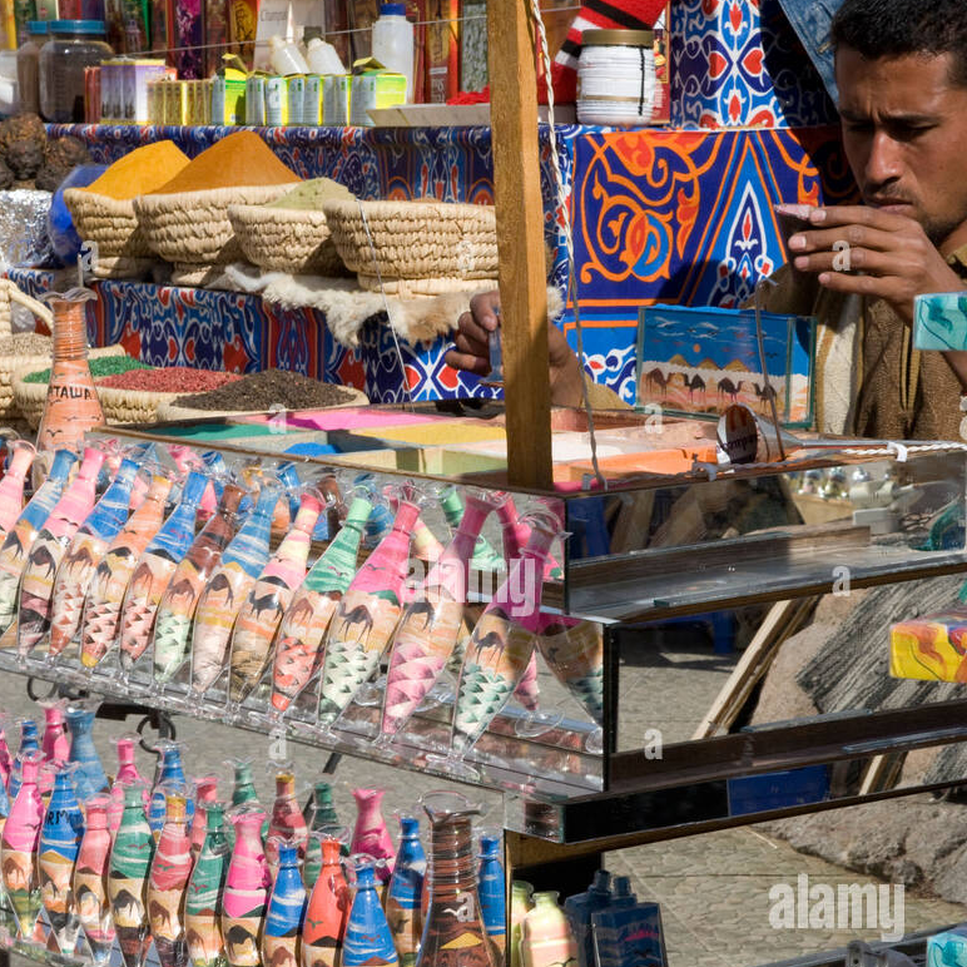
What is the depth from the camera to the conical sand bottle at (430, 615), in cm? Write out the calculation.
Edges: (484, 498), (383, 737)
True size across the view ≈ 22.8 cm
Size in pixels = √((484 - 383)² + (737 - 498)²) = 259 px
Focal length ≈ 1970 px
Depth = focal length · true size / size in pixels = 1970 · 22.8 / 259 = 173.4 cm
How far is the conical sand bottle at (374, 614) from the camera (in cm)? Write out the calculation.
Edges: (416, 506), (319, 723)
True size across the view ≈ 21.7 cm
Size in pixels = √((416 - 319)² + (723 - 506)²) = 238 px
Depth = focal length · true size / size in pixels = 1970 · 21.7 / 238 = 179.6 cm
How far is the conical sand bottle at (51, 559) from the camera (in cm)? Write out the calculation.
Edges: (95, 448), (18, 652)
True size across the view ≈ 24.0 cm
Size in pixels = √((95 - 18)² + (652 - 448)²) = 218 px
Depth = focal length · true size / size in pixels = 1970 · 24.0 / 218 = 216.9 cm
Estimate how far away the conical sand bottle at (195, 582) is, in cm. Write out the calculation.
Edges: (231, 484), (155, 682)
True size across the view ≈ 21.5 cm
Size in pixels = √((231 - 155)² + (682 - 484)²) = 212 px
Depth = focal length · true size / size in pixels = 1970 · 21.5 / 212 = 199.8 cm
